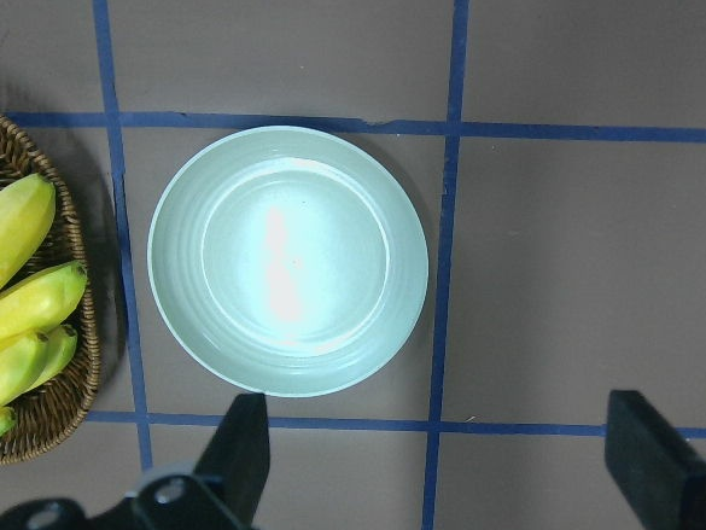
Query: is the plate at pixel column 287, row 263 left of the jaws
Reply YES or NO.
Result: YES
